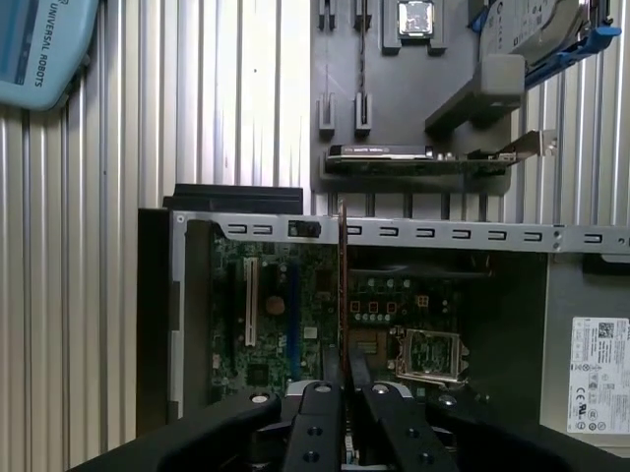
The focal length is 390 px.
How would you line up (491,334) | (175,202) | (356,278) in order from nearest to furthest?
1. (175,202)
2. (491,334)
3. (356,278)

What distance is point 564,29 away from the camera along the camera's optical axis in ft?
0.876

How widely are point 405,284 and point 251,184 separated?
186mm

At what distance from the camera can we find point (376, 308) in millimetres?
388

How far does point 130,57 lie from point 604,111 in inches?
19.58

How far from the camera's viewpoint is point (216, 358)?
1.285 ft

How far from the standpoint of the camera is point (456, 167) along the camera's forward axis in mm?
343

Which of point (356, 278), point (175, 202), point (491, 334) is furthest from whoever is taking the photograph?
point (356, 278)

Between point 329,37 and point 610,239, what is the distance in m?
0.306

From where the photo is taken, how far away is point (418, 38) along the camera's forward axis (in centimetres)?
38.6

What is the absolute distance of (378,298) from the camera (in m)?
0.394

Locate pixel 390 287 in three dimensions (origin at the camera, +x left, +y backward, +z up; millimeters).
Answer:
(-75, -393, -48)

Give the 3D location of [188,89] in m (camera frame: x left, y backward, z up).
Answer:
(0.131, -0.396, 0.155)

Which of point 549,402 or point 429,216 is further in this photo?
point 429,216

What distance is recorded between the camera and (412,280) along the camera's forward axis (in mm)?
393

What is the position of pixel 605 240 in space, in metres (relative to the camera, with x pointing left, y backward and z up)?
(-0.178, -0.236, 0.000)

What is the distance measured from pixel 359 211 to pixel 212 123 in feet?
0.580

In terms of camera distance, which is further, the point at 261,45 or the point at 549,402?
the point at 261,45

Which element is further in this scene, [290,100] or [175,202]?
[290,100]

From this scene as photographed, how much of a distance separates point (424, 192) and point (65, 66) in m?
0.370

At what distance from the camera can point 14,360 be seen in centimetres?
40.7

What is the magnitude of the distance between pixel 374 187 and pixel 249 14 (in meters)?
0.219

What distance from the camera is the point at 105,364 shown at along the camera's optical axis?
40.6 cm
